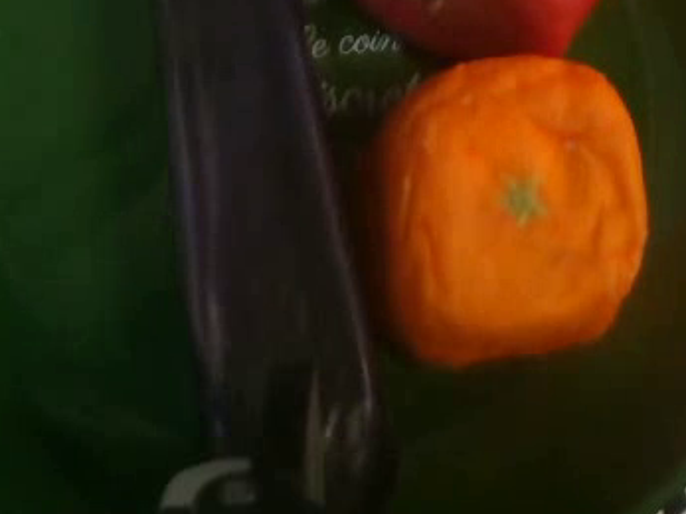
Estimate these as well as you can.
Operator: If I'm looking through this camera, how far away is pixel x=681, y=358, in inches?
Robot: 10.5 in
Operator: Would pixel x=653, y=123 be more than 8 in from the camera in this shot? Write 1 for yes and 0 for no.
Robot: 1
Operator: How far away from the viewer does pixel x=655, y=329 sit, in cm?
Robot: 27.0 cm
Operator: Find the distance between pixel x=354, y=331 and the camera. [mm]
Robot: 233 mm
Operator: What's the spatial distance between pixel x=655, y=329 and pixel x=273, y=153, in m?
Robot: 0.097 m
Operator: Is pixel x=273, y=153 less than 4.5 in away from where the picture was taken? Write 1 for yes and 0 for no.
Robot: 0
